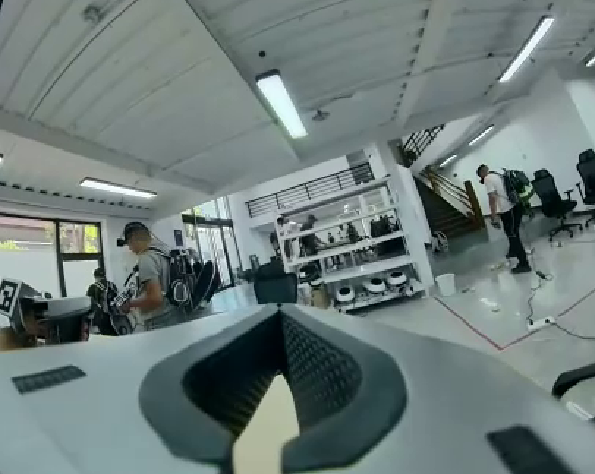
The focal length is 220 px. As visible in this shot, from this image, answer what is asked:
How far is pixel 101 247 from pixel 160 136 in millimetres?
3139

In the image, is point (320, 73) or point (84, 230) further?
point (84, 230)

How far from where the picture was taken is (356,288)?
3599 mm

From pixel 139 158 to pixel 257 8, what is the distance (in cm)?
247.1

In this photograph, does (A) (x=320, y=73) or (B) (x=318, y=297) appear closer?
(A) (x=320, y=73)

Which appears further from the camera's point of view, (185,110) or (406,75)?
(406,75)

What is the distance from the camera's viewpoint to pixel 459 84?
2.526m

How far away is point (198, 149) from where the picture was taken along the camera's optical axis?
276.2 cm

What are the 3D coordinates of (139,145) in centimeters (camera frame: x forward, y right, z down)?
(219.8, -196.6, -108.0)

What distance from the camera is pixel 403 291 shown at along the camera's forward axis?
3162mm

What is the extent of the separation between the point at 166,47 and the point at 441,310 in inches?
154.77

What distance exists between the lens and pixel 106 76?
110.7 centimetres

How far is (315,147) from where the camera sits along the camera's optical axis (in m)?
3.772

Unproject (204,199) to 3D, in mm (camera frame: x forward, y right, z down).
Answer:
(4269, -1917, -731)

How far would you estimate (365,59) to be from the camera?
181.3 cm

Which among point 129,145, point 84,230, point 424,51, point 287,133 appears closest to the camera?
point 424,51

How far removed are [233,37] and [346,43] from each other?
1052 millimetres

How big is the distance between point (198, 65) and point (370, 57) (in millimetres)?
1730

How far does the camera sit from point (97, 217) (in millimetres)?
3464

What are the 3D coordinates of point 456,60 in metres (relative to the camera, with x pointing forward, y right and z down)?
(1.986, 2.151, -2.161)

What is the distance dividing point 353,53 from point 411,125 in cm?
226.6

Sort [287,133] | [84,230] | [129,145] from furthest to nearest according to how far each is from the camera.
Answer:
[84,230] > [287,133] > [129,145]

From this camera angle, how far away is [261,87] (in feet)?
4.815
